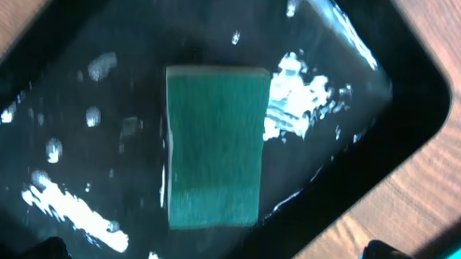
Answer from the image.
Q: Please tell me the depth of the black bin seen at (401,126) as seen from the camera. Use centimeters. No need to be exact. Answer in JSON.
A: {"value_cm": 19}
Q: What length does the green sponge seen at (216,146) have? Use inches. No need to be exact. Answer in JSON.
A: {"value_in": 4}
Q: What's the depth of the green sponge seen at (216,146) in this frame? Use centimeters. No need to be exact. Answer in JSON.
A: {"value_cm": 17}
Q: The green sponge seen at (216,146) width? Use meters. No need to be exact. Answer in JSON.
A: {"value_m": 0.05}
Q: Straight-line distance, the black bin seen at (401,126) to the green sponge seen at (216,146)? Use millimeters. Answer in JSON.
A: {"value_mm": 118}
